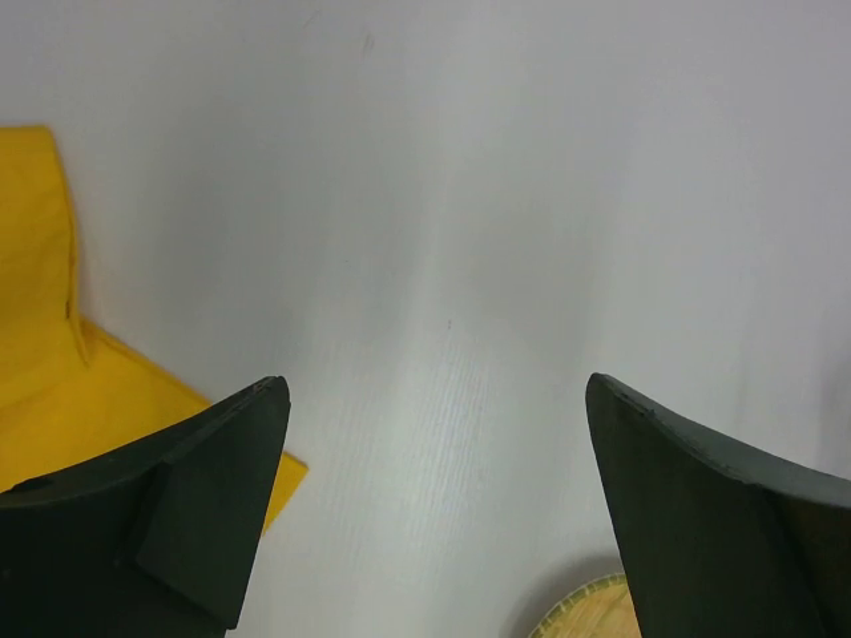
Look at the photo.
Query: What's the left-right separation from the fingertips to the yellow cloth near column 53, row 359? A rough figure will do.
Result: 209 millimeters left.
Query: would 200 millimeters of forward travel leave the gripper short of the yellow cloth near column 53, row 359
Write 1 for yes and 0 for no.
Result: 0
